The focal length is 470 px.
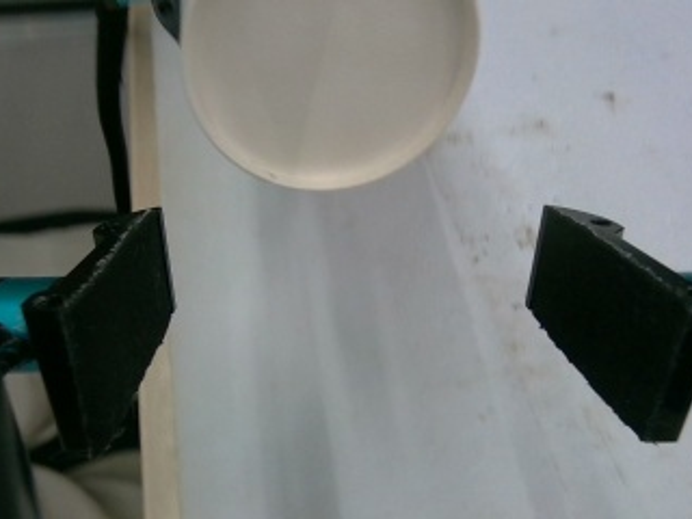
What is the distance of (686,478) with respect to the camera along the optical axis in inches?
7.41

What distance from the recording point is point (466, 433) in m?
0.189

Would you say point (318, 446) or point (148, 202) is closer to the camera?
point (318, 446)

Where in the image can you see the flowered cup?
(331, 87)

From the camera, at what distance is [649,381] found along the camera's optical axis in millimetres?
76

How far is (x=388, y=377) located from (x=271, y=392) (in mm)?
49

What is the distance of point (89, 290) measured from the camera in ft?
0.237

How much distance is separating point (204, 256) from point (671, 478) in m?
0.212

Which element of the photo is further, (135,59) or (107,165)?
(107,165)

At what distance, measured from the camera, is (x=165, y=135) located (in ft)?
0.824

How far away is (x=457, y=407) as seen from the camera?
0.194 m

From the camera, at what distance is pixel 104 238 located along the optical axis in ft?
0.286

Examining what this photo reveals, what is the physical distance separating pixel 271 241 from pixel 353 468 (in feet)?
0.350

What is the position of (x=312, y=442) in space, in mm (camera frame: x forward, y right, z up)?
(182, -13, -71)

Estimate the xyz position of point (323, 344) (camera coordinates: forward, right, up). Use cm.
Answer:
(20.2, -1.0, -3.7)

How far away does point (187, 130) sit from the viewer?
253 millimetres

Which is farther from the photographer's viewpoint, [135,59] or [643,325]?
[135,59]

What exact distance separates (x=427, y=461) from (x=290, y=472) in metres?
0.053
